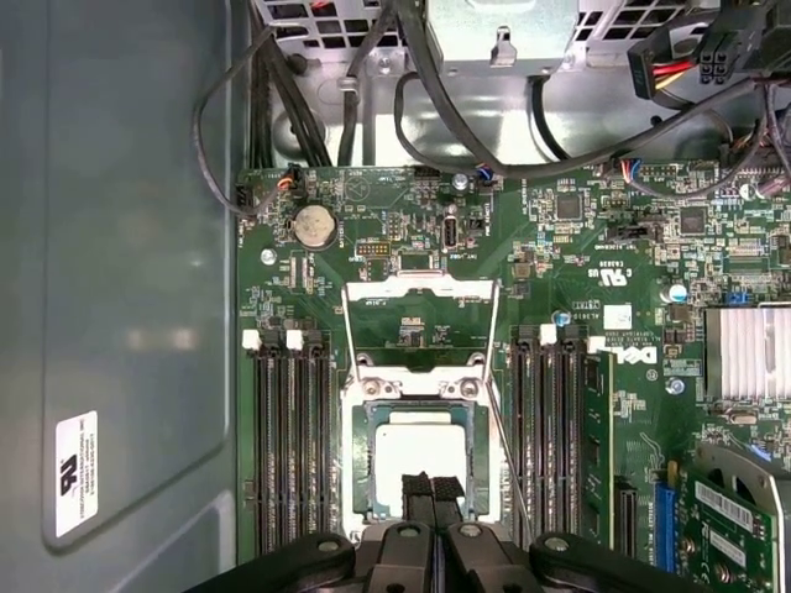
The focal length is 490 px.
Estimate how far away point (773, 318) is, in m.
0.220
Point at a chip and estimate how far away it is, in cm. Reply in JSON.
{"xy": [693, 216], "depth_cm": 23.0}
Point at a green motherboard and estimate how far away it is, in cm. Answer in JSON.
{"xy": [600, 277], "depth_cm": 23.3}
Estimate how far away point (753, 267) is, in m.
0.229
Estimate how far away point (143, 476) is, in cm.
16.5
